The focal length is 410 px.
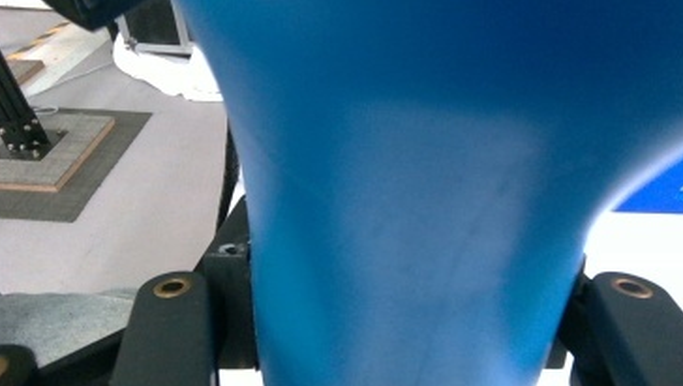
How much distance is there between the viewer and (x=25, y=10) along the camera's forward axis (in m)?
2.699

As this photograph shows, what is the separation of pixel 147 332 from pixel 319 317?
0.088 feet

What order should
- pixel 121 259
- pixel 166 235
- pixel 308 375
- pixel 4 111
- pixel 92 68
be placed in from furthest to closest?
pixel 92 68 → pixel 4 111 → pixel 166 235 → pixel 121 259 → pixel 308 375

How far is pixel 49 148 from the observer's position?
1.515 m

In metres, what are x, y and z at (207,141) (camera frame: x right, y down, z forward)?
(-0.532, -0.204, 1.610)

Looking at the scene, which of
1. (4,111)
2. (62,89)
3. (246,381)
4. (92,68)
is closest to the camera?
(246,381)

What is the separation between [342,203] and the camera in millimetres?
52

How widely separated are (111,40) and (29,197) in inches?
49.62

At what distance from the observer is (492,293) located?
6.0cm

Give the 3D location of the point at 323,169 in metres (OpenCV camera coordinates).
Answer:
(-0.002, -0.003, 0.050)

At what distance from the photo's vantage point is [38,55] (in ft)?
7.093

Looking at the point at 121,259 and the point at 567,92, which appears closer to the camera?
the point at 567,92

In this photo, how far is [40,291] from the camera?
3.497ft

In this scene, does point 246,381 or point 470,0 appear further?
point 246,381

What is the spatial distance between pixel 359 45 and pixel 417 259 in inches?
1.17

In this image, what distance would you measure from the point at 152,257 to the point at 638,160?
1270mm

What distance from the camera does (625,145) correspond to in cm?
4.7

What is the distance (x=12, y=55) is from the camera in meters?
2.150

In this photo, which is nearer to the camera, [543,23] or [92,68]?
[543,23]

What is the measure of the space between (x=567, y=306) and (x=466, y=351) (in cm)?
2.8

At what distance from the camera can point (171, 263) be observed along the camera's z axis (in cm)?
115.1

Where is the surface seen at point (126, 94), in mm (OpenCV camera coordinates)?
(-998, -458, 1874)

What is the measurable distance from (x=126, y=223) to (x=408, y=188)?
4.563ft
